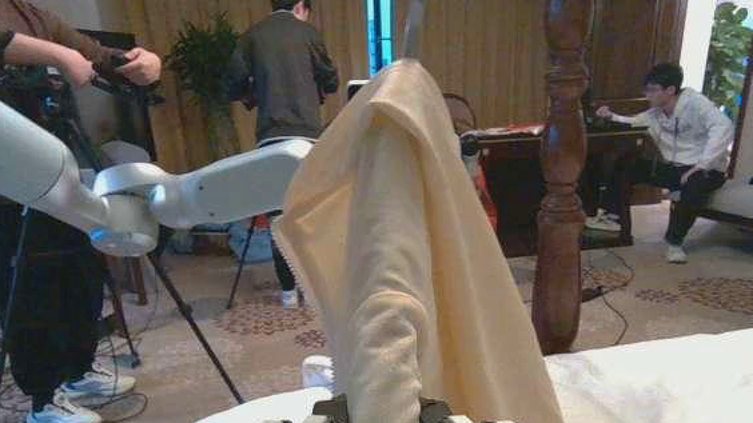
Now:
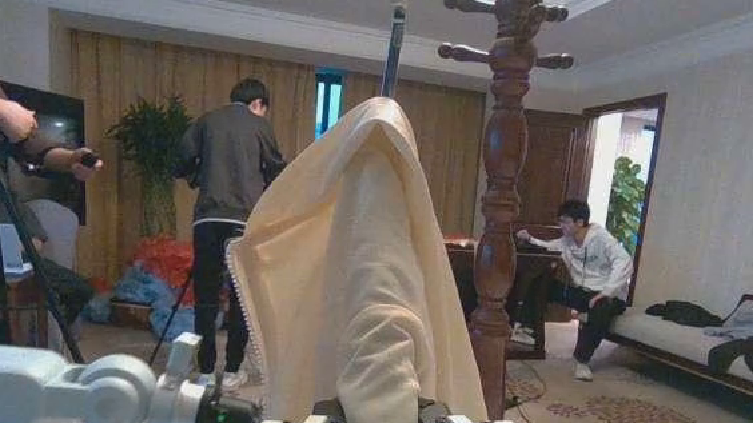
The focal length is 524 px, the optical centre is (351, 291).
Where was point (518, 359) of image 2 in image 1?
[603, 248]
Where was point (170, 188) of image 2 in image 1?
[229, 113]
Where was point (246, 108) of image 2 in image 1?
[290, 15]
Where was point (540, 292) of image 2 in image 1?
[623, 174]
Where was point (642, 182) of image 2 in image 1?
[749, 30]
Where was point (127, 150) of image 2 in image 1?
[183, 79]
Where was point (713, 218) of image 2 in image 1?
out of view
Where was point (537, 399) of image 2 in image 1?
[624, 287]
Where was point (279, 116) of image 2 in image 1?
[328, 19]
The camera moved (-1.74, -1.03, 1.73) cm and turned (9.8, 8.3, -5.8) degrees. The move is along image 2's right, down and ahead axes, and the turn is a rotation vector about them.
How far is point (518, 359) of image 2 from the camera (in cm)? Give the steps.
Match in image 1: (603, 248)
Lens distortion: small
Corrected for the turn = (603, 248) rotated by (-9.8, -8.3, 5.8) degrees = (514, 358)
Parallax in x = 514 − 518 = -4 px, too small to triangulate
Depth by eye ≈ 381.9 cm
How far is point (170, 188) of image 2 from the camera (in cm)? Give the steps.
Match in image 1: (229, 113)
Lens distortion: small
Corrected for the turn = (229, 113) rotated by (-9.8, -8.3, 5.8) degrees = (168, 188)
Parallax in x = 168 − 170 = -2 px, too small to triangulate
Depth by eye ≈ 443.2 cm
